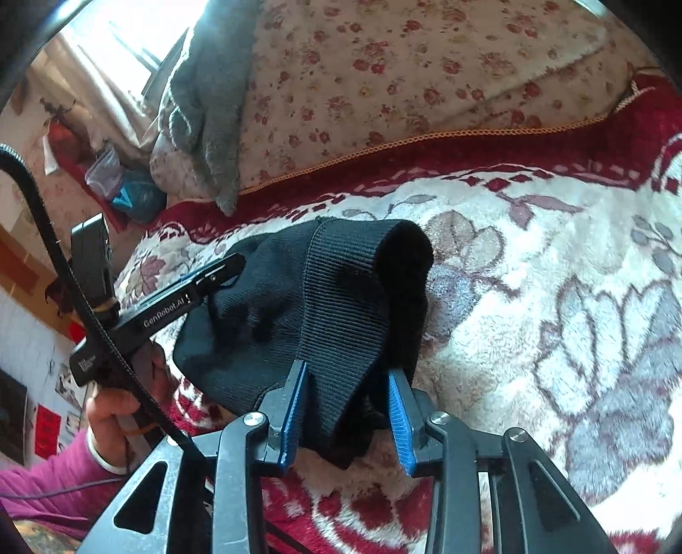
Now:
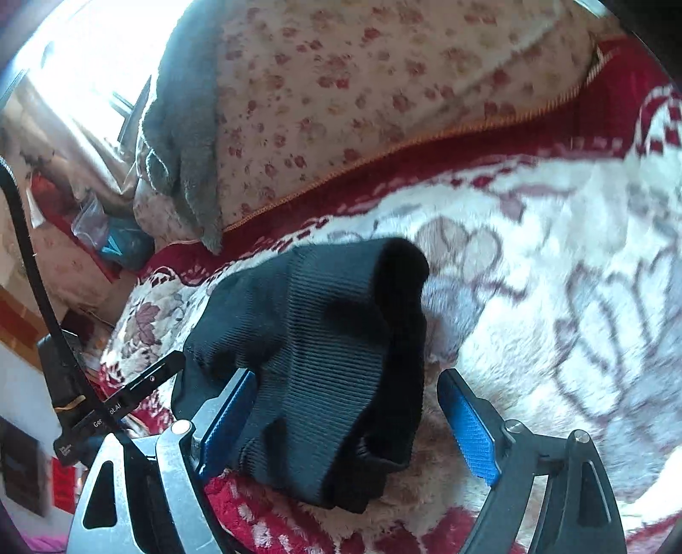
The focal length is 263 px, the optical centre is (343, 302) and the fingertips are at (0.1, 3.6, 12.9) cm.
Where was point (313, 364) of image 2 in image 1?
[323, 324]
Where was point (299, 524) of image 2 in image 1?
[282, 479]
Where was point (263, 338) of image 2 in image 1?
[278, 296]
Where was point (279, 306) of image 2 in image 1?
[296, 269]
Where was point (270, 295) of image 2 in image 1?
[290, 258]
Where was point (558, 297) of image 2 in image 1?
[548, 302]
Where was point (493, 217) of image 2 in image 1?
[501, 220]
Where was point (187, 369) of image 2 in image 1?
[192, 318]
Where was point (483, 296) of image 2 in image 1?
[480, 289]
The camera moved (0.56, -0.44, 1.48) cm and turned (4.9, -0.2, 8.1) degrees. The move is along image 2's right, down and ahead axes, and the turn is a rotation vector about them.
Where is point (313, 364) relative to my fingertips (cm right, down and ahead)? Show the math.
In image 1: (323, 324)
Lens distortion: small
With the camera's turn undone = (323, 324) rotated by (-4.9, 0.2, -8.1) degrees = (329, 349)
Parallax in x = 329 - 313 = 16 px
Pixels from centre = 329 - 343 = -14 px
Depth = (focal length × move right - pixels from centre × move ahead) / parallax = (263 × 0.56 - (-14) × 1.48) / 16 = (147.28 - (-20.72)) / 16 = 168 / 16 = 10.5 cm
Right of the camera = (x - centre x) × depth / focal length = (313 - 343) × 10.5 / 263 = -1.2 cm
Down from the camera = (y - centre y) × depth / focal length = (364 - 302) × 10.5 / 263 = 2.5 cm
From the fingertips = (right, down, depth) - fingertips = (-1.2, 2.5, 10.5) - (0.1, 3.6, 12.9) = (-1.3, -1.1, -2.4) cm
Between the fingers? maybe
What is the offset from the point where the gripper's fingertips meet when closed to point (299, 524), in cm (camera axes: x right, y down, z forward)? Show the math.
In image 1: (282, 479)
Lens distortion: too large to triangulate
Depth ≈ 13.1 cm
Right of the camera ≈ -3.0 cm
Down from the camera ≈ 15.3 cm
From the fingertips = (right, down, depth) - fingertips = (-3.0, 15.3, 13.1) - (0.1, 3.6, 12.9) = (-3.1, 11.7, 0.2) cm
Between the fingers? no
